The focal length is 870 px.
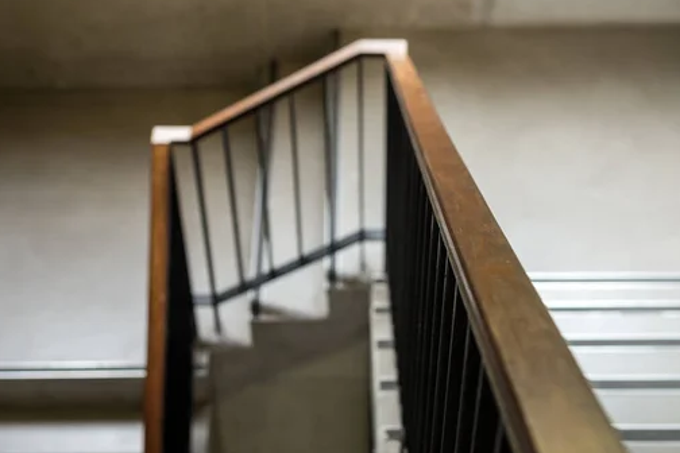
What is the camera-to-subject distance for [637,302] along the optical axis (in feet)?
8.97

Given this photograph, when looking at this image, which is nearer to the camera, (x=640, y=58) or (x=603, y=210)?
(x=603, y=210)

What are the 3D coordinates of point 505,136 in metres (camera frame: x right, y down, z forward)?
(0.73, -0.39, 3.84)

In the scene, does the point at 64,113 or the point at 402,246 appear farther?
the point at 64,113

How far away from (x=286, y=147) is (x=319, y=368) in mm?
1152

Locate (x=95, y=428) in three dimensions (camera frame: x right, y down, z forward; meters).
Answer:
(-0.86, 0.71, 3.08)

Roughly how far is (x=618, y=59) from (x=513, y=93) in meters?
0.61

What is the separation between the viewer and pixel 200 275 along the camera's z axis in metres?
3.61

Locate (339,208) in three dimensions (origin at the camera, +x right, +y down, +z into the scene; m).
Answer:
(0.00, -0.07, 3.46)

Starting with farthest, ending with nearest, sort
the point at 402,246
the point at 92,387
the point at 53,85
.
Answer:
1. the point at 53,85
2. the point at 92,387
3. the point at 402,246

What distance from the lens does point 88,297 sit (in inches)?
137

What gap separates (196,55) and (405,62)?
7.34ft

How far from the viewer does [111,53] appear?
14.8ft

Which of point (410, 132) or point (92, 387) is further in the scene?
point (92, 387)

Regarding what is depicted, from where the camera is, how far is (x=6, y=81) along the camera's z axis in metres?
4.63

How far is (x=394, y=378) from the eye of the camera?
2.70m

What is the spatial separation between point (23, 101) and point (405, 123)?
3.03m

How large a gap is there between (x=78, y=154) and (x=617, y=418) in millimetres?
2963

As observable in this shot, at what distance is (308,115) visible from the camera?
13.8 feet

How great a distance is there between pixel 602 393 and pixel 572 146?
5.61 feet

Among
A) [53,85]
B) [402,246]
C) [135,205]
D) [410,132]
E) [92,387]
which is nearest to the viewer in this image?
[410,132]

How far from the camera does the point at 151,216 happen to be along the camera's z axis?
8.26ft

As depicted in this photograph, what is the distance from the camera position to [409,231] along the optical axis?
2275 mm
